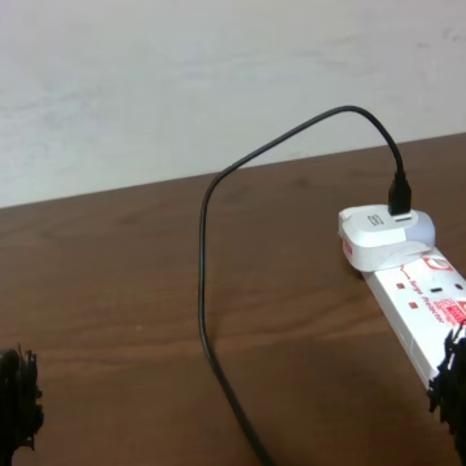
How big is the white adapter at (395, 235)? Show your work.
Real size ≈ 7.4 cm
Opposite edges: (344, 241), (434, 232)
Apparent size = √((434 - 344)² + (241 - 232)²) = 90 px
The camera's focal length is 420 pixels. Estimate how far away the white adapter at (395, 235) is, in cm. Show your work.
Distance from the camera = focal length × real size / apparent size = 420 × 7.4 / 90 = 34.5 cm
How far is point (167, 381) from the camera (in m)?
0.310
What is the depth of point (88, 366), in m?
0.335
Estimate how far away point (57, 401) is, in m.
0.310
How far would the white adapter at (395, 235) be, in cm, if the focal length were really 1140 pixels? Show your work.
Distance from the camera = focal length × real size / apparent size = 1140 × 7.4 / 90 = 93.7 cm
